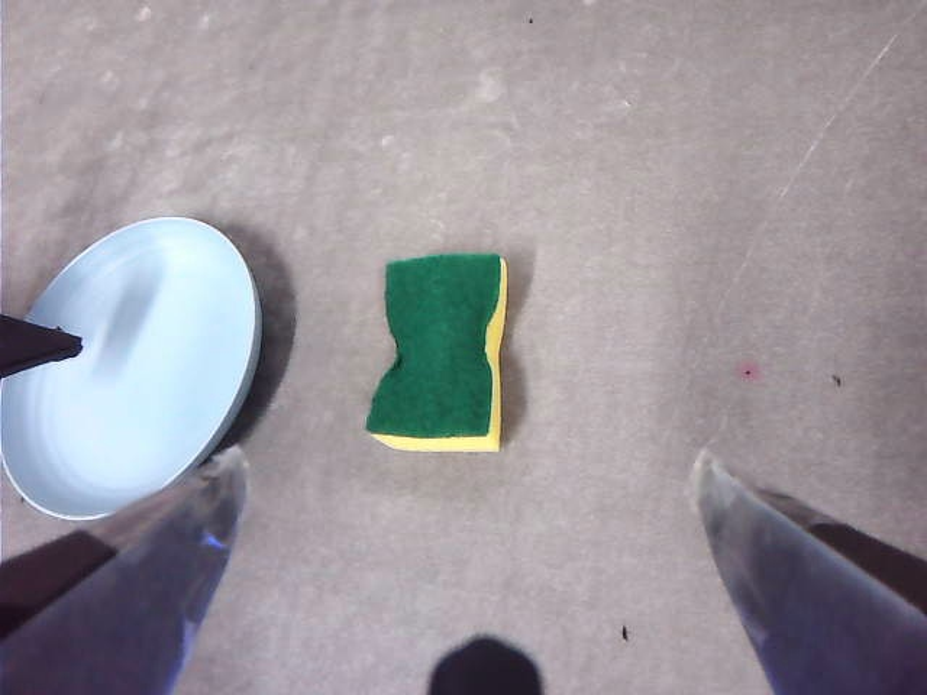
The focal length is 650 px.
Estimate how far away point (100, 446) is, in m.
0.420
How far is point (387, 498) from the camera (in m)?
0.350
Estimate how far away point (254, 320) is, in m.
0.389
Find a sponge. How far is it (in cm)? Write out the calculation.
Position in the image: (439, 352)
Endpoints: (432, 450), (441, 255)
Apparent size = √((441 − 432)² + (450 − 255)²) = 195 px
Physical size ≈ 10.4 cm
Depth = focal length × physical size ÷ apparent size = 650 × 10.4 ÷ 195 = 34.7 cm
